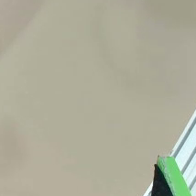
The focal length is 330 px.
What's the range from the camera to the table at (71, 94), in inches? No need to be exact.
18 inches.
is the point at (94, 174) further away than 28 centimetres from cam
Yes.
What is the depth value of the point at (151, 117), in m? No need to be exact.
0.47 metres.
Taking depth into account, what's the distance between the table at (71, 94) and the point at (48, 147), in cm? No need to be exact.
8 centimetres.
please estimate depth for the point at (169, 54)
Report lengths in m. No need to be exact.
0.50 metres.
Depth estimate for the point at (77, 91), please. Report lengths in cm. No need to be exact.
46 centimetres.
